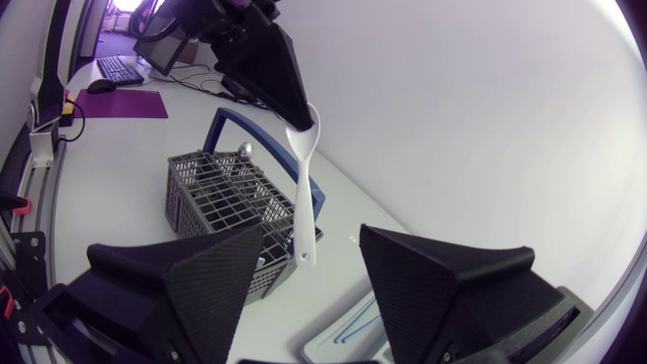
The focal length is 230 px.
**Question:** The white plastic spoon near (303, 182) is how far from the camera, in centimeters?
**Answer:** About 17.1cm.

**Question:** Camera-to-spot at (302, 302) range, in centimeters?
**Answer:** About 33.4cm.

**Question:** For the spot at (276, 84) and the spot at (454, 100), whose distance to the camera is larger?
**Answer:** The spot at (454, 100).

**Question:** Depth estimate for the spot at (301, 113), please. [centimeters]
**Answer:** About 16.6cm.

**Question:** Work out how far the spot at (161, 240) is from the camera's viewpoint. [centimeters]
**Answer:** About 29.9cm.

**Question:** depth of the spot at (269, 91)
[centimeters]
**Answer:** About 15.7cm.

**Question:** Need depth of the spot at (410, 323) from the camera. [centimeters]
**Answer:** About 6.2cm.

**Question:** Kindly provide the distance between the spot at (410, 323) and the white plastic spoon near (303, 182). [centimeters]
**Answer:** About 12.4cm.

